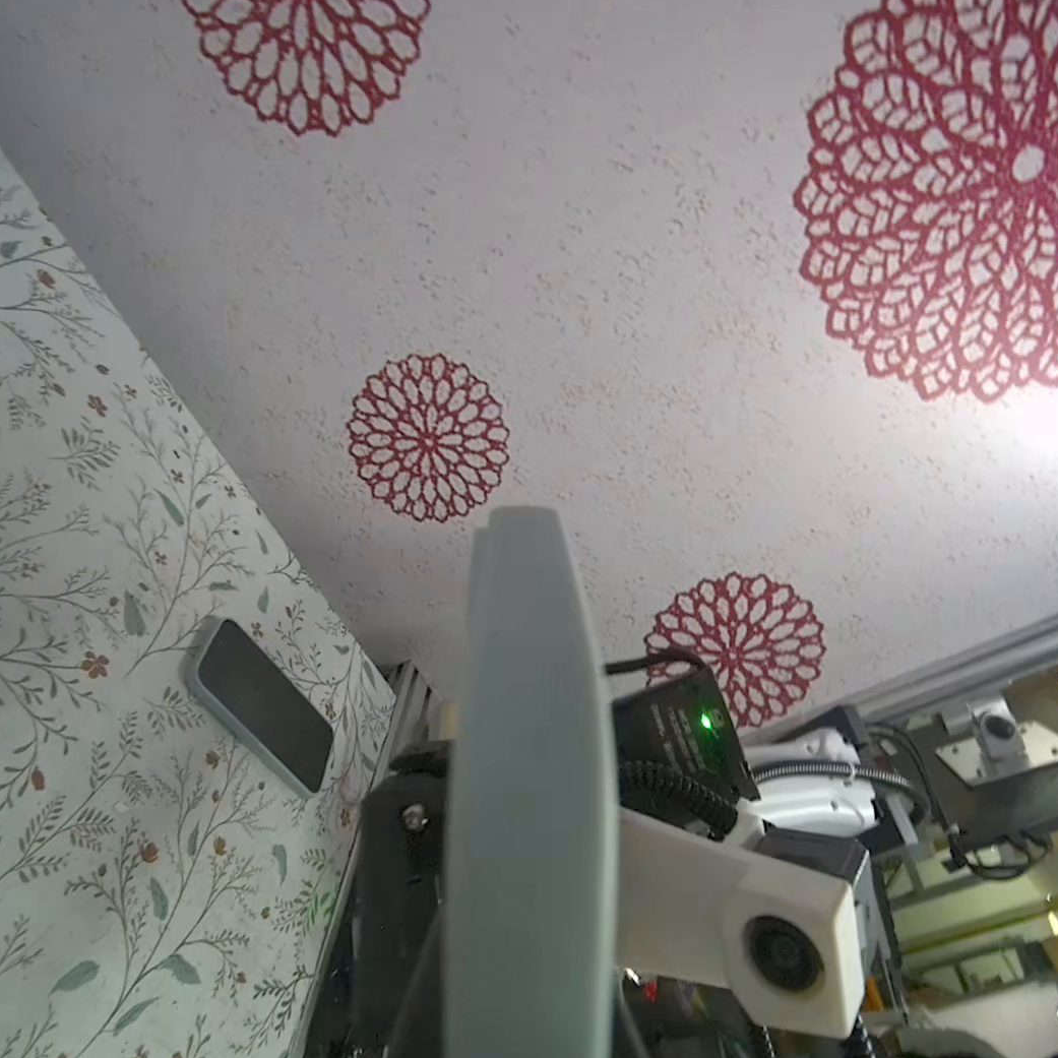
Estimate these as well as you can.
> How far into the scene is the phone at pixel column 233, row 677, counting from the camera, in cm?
54 centimetres.
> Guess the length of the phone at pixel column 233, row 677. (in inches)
6 inches.
